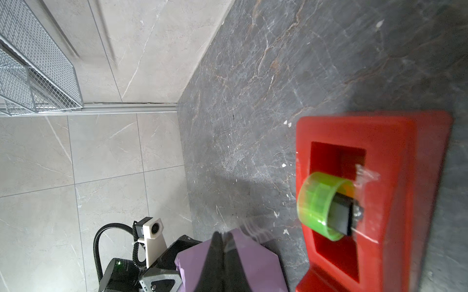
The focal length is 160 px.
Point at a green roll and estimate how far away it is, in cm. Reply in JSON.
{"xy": [322, 204], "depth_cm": 9.7}
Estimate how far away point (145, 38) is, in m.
0.379
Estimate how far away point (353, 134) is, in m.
0.086
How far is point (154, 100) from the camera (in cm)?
75.7
